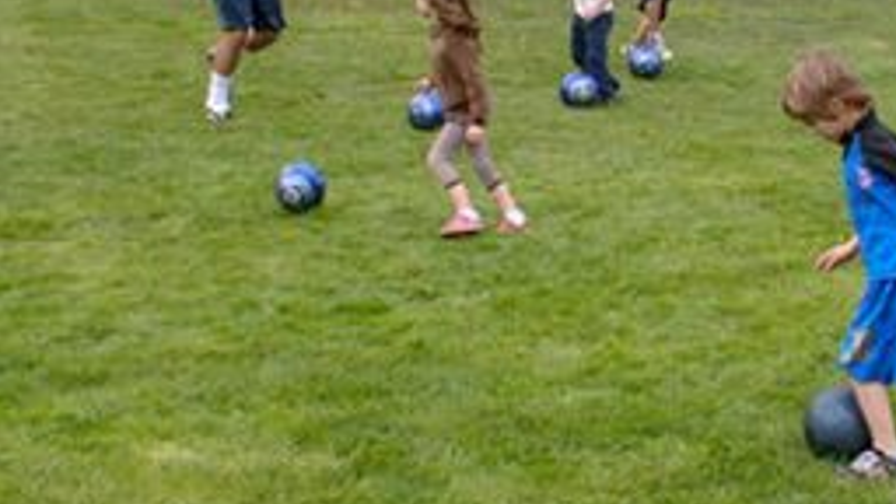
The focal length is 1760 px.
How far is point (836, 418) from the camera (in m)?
6.816
